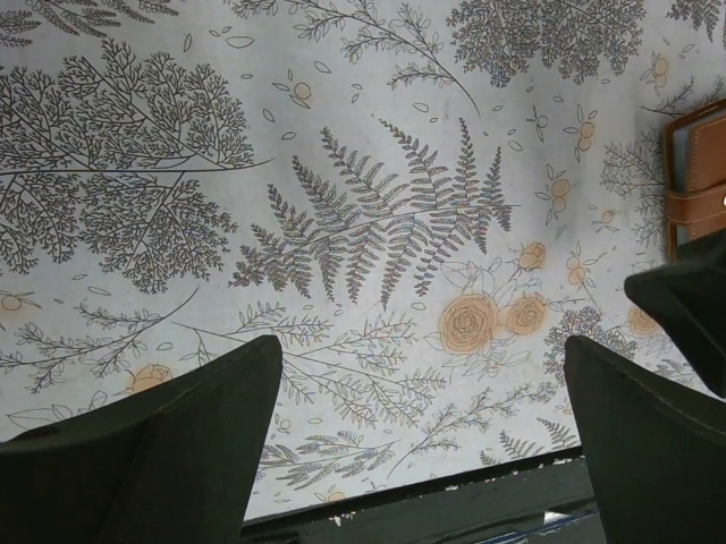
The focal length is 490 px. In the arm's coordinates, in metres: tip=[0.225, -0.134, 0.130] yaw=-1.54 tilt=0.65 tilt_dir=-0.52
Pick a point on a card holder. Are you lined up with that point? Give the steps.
Card holder: at (715, 136)
Spot straight below the gripper: (342, 244)
Error right in the picture ≈ 0.215 m
Error up in the picture ≈ 0.054 m
Picture right, in the arm's axes = (cos(yaw), sin(yaw)) = (cos(-1.54), sin(-1.54)) = (0.031, -1.000)
Picture up, in the arm's axes = (-sin(yaw), cos(yaw)) = (1.000, 0.031)
Move = error right * picture right + error up * picture up = 0.215 * (0.031, -1.000) + 0.054 * (1.000, 0.031) = (0.061, -0.213) m
Goal = tip + move = (0.225, -0.134) + (0.061, -0.213) = (0.286, -0.347) m
Distance to move = sqrt(0.061^2 + (-0.213)^2) = 0.222 m
Lined up (within 0.02 m)? 0.222 >= 0.02, so no
